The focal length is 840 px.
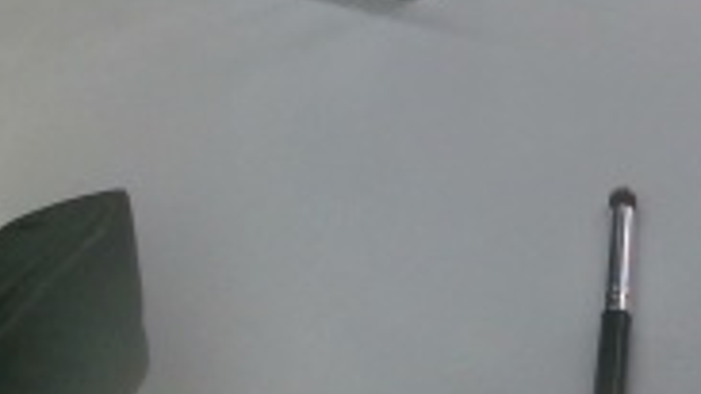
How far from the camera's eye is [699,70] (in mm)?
285

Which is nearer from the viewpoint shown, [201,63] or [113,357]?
[113,357]

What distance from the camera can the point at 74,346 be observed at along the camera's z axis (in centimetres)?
7.9

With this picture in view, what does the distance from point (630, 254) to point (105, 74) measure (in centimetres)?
23.3

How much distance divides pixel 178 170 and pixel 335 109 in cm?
5.9

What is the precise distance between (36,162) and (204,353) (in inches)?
4.99

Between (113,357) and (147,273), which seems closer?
(113,357)

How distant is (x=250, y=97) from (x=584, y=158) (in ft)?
0.433

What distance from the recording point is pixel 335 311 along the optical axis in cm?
23.0

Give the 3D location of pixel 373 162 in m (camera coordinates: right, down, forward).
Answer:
(0.009, -0.012, 0.279)

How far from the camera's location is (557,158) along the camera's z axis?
0.858 feet

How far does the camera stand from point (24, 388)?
0.072 metres

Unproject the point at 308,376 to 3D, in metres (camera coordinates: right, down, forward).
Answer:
(-0.010, 0.045, 0.214)

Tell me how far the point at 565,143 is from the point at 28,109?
212 millimetres

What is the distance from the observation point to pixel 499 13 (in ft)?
1.129

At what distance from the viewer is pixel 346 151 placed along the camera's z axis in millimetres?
286

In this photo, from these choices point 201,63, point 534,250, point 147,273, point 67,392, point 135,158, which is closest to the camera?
point 67,392

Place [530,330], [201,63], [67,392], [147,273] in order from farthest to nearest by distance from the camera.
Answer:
[201,63] → [147,273] → [530,330] → [67,392]

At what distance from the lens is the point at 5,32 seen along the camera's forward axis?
1.341 ft

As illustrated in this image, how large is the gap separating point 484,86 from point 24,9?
246 mm

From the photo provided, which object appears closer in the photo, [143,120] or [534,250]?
[534,250]

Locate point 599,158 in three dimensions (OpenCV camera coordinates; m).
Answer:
(0.080, -0.012, 0.258)

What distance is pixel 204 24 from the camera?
1.248 feet
